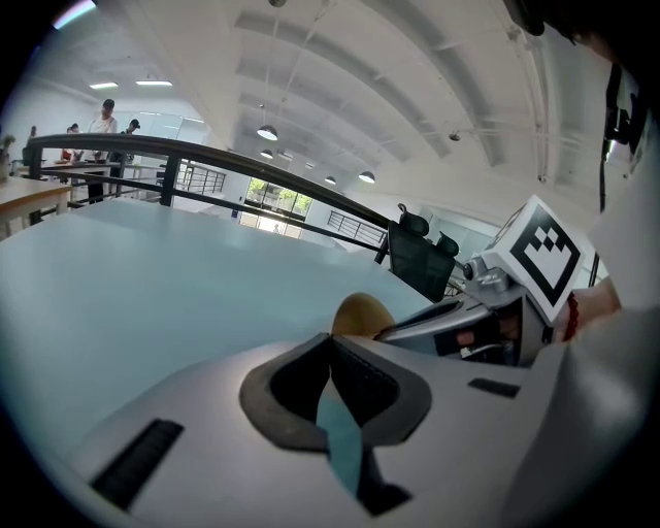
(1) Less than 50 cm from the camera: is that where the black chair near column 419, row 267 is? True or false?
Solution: False.
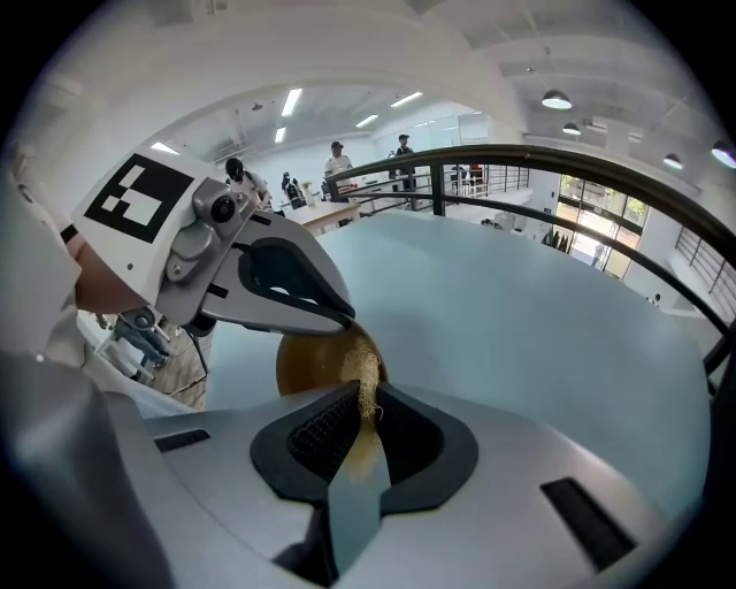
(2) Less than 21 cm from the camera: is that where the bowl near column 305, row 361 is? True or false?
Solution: True.
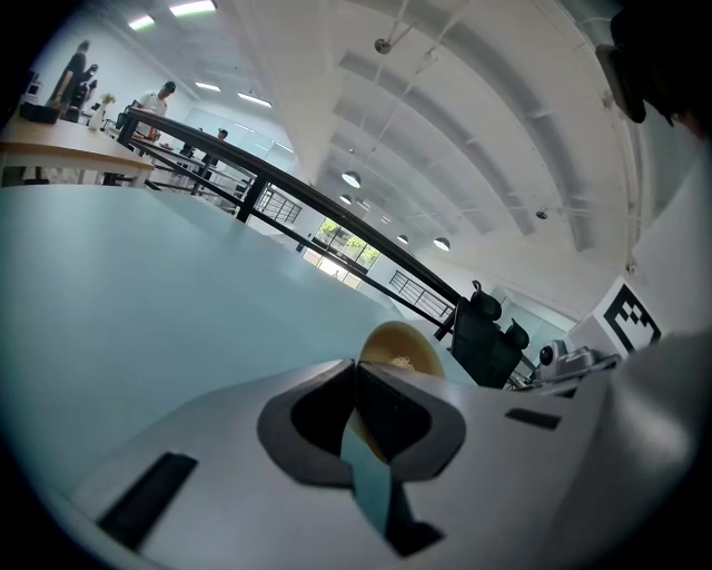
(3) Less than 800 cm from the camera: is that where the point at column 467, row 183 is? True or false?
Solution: True.
